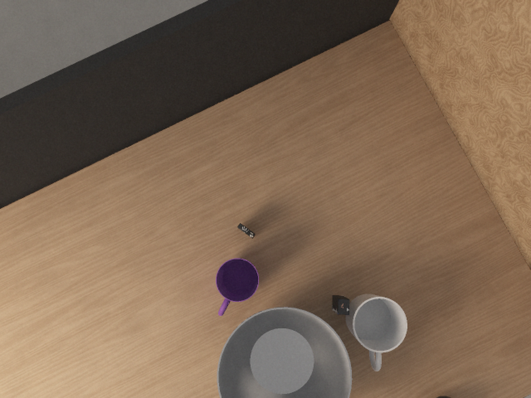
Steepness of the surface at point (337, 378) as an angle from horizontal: 67°
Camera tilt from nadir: 7°
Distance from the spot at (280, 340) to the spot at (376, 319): 185 mm
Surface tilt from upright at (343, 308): 89°
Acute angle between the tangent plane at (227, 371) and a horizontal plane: 68°
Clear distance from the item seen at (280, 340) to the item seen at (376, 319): 27 mm
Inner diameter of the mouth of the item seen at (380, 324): 88 mm
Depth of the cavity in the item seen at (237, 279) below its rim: 82 mm
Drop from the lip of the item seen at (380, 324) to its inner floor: 85 mm
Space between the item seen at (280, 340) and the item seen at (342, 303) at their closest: 28 mm
